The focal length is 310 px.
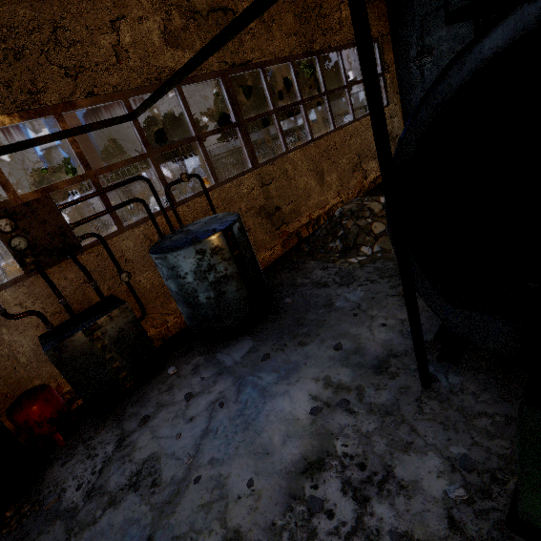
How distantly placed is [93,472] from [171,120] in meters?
39.7

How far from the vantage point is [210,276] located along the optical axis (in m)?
5.62

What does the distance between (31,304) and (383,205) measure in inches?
324

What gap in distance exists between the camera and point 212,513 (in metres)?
3.38

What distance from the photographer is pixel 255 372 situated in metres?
5.14

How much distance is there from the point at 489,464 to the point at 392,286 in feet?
11.2

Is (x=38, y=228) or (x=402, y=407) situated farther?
(x=38, y=228)

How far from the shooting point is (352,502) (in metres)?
3.07

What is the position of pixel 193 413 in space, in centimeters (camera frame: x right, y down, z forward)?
(-122, 224, 478)

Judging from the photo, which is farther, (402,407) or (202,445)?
(202,445)

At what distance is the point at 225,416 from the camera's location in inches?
178

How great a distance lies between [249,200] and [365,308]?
4.40 metres

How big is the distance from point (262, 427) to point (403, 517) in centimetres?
185

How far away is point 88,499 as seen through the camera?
13.2 ft

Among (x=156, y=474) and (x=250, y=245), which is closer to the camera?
(x=156, y=474)

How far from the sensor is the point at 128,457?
4428mm

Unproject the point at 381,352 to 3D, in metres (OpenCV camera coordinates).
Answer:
(1.65, 1.22, 4.65)

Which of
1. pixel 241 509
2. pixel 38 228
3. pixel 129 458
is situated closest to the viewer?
pixel 241 509

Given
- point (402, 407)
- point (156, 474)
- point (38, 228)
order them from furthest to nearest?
1. point (38, 228)
2. point (156, 474)
3. point (402, 407)

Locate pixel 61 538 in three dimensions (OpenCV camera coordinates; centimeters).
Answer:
(-254, 325, 367)

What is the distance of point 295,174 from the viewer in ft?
31.0

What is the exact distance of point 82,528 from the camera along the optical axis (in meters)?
3.70

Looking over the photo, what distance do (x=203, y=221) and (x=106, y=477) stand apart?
15.7ft
